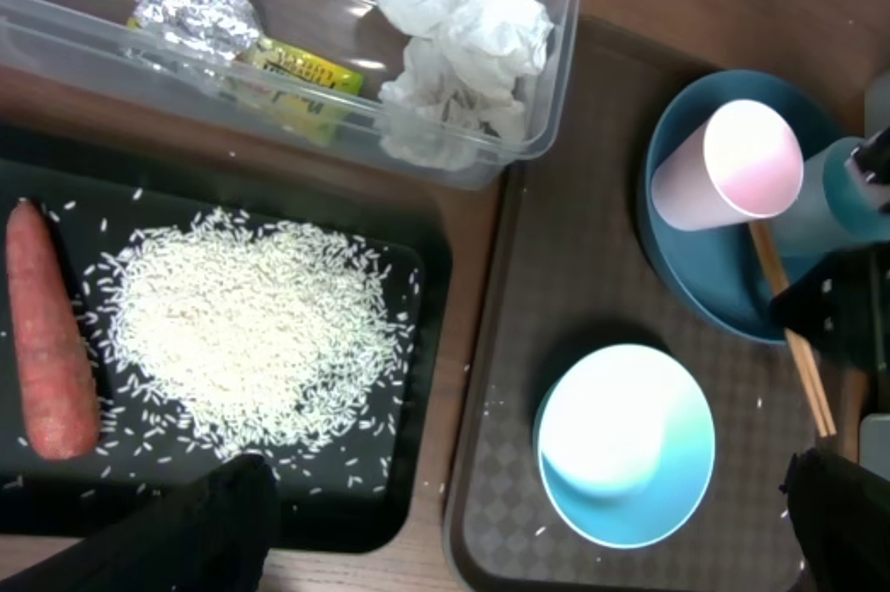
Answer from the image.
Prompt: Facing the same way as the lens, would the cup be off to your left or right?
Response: right

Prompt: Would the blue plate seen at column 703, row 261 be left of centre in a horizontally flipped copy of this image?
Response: yes

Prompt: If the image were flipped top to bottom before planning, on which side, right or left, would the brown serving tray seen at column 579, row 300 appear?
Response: right

